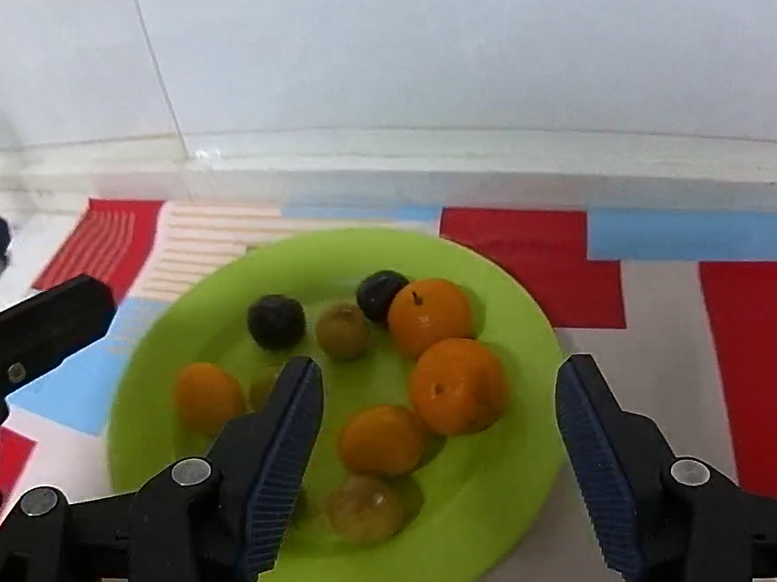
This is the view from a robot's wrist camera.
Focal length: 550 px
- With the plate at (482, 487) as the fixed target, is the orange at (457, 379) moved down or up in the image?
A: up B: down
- B: down
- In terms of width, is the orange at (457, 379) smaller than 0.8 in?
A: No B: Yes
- A: No
